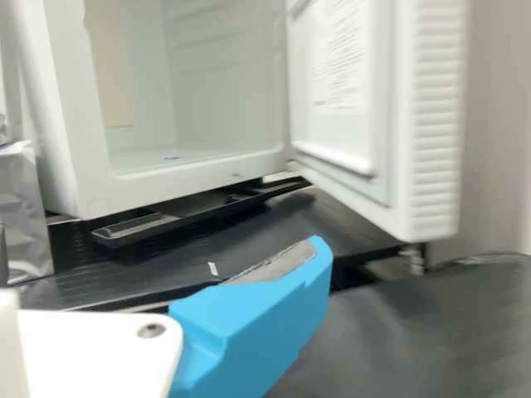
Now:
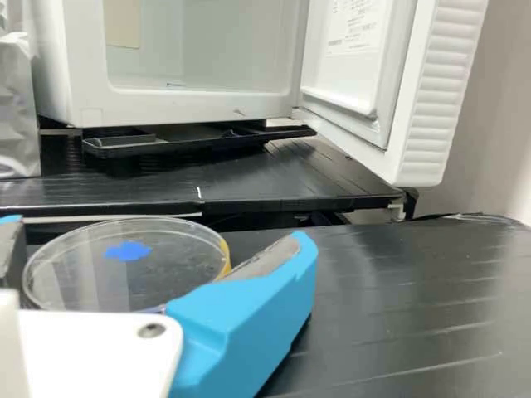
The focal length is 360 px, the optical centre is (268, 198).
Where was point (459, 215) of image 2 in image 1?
[471, 258]
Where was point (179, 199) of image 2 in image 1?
[194, 280]
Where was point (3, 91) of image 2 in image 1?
[11, 199]
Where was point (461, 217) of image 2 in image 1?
[474, 260]
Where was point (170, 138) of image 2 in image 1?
[175, 212]
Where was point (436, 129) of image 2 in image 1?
[437, 184]
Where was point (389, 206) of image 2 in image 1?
[400, 253]
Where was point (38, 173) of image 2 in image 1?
[51, 272]
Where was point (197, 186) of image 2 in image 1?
[209, 261]
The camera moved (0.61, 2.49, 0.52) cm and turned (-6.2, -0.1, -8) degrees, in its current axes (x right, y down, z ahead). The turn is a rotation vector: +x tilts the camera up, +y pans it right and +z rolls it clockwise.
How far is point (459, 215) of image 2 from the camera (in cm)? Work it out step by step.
In image 1: (471, 258)
Lens distortion: small
Without the rotation = (471, 258) rotated by (6.2, 0.1, 8) degrees = (461, 246)
Shift in y = 246 − 215 = 31 px
Pixels from centre = 246 − 198 = 48 px
Depth = (focal length × move down − pixels from centre × move ahead) ÷ shift = (360 × 2.49 − 48 × 0.52) ÷ 31 = (896.4 − 24.96) ÷ 31 = 871.44 ÷ 31 = 28.1 cm
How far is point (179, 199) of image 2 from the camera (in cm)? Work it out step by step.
In image 1: (194, 280)
Lens distortion: small
Without the rotation = (194, 280) rotated by (6.2, 0.1, 8) degrees = (188, 229)
Shift in y = 229 − 199 = 30 px
Pixels from centre = 229 − 198 = 31 px
Depth = (focal length × move down − pixels from centre × move ahead) ÷ shift = (360 × 2.49 − 31 × 0.52) ÷ 30 = (896.4 − 16.12) ÷ 30 = 880.28 ÷ 30 = 29.3 cm
